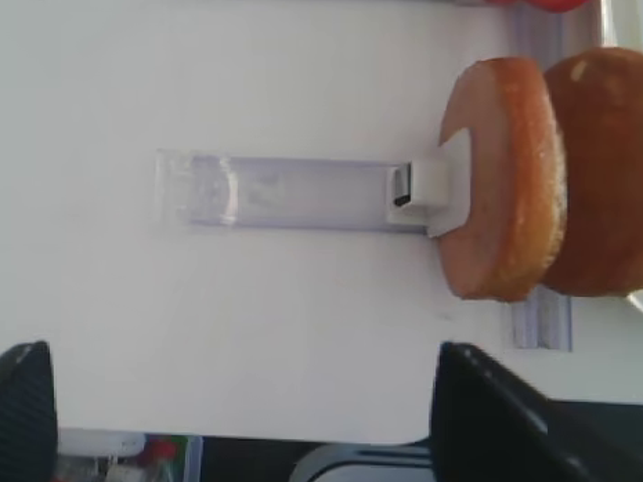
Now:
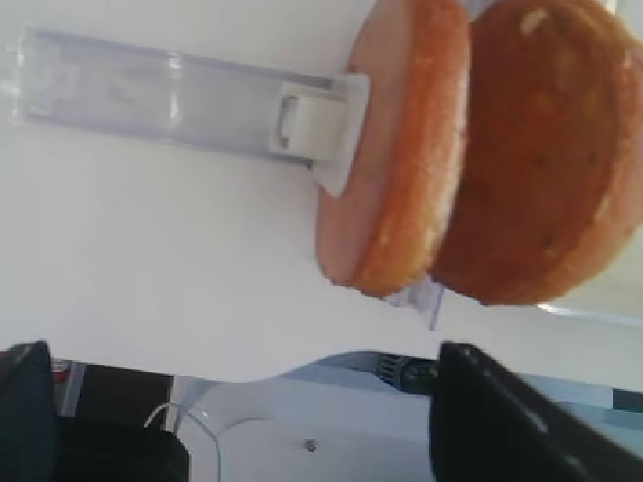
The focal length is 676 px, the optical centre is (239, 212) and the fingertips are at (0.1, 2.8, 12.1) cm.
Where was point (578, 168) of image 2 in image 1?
out of view
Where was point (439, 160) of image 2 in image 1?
[546, 149]
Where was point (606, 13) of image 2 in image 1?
[631, 48]
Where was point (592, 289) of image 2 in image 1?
out of view
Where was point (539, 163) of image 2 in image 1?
[622, 160]
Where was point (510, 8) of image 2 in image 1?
[559, 70]
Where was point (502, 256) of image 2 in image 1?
[617, 239]
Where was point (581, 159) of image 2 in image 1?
out of view
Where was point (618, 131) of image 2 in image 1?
out of view
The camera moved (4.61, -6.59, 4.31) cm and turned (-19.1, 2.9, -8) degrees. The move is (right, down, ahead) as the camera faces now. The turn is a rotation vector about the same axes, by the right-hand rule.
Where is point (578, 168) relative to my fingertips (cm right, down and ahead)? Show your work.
Match in image 1: out of view, so can't triangulate
Depth ≈ 17.5 cm
Right of the camera = (x − centre x) × depth / focal length = (578 − 239) × 17.5 / 676 = 8.8 cm
Down from the camera = (y − centre y) × depth / focal length = (168 − 212) × 17.5 / 676 = -1.1 cm
Offset = (right, down, depth) − fingertips = (8.8, -1.1, 17.5) − (0.1, 2.8, 12.1) = (8.7, -3.9, 5.4) cm
If I closed now, would that point be between the fingertips? no
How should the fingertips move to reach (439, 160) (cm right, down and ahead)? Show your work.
Match in image 1: (546, 149)
Lens distortion: small
With the camera's turn undone = (546, 149) rotated by (19.1, -2.9, 8) degrees = (550, -44)
Disparity in y = -44 − 160 = -204 px
Pixels from centre = -44 − 212 = -256 px
Depth = (focal length × move down − pixels from centre × move ahead) / disparity = (676 × (-6.59) − (-256) × 4.31) / (-204) = (-4454.84 − (-1103.36)) / (-204) = -3351.48 / (-204) = 16.4 cm
Right of the camera = (x − centre x) × depth / focal length = (439 − 239) × 16.4 / 676 = 4.9 cm
Down from the camera = (y − centre y) × depth / focal length = (160 − 212) × 16.4 / 676 = -1.3 cm
Offset = (right, down, depth) − fingertips = (4.9, -1.3, 16.4) − (0.1, 2.8, 12.1) = (4.8, -4.1, 4.3) cm
If I closed now, would that point be between the fingertips? no
